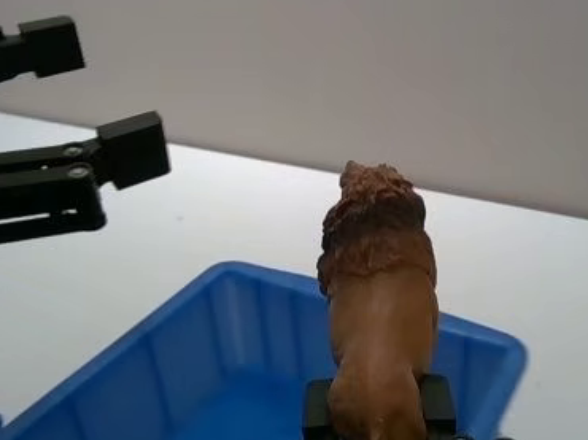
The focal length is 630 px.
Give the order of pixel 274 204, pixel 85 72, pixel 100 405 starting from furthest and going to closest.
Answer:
pixel 85 72, pixel 274 204, pixel 100 405

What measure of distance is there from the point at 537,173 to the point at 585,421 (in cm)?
26.1

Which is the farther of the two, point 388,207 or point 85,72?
point 85,72

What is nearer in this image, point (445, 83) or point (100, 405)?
point (100, 405)

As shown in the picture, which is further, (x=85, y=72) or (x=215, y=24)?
(x=85, y=72)

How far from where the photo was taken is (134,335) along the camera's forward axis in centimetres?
31.4

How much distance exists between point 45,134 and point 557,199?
58.5 centimetres

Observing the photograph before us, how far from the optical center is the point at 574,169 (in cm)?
51.2

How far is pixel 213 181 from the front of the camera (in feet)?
2.07

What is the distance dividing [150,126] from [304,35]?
0.43 metres

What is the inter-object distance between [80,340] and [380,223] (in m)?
0.33

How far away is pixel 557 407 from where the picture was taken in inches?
13.28

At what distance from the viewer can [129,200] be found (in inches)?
23.91

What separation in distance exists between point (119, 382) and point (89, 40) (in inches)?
21.20

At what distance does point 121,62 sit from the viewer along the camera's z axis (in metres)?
0.73

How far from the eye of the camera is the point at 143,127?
189 mm

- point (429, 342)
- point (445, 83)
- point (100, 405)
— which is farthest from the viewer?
point (445, 83)

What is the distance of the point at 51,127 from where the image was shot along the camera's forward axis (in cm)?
79.2

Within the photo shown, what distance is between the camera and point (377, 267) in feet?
0.54

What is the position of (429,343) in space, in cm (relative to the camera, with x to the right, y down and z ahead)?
(3.5, 3.2, 15.9)

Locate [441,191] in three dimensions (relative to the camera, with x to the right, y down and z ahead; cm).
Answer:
(14.1, -2.7, 58.7)

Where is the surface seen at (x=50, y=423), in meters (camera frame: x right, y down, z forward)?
(-0.103, 0.087, 0.276)

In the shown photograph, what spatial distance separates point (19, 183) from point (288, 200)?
0.42 meters
